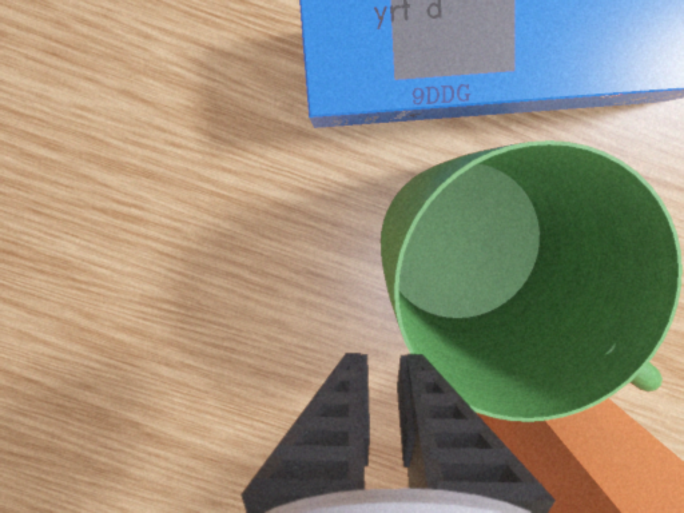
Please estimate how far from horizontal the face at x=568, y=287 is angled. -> ~87°
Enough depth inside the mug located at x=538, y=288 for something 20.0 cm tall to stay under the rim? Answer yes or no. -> no
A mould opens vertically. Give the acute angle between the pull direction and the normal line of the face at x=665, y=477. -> ~90°
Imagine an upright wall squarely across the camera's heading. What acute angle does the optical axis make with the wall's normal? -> ~80°
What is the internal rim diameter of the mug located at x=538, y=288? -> ~8.7 cm
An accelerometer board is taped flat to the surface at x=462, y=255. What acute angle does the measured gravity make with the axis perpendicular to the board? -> ~0°
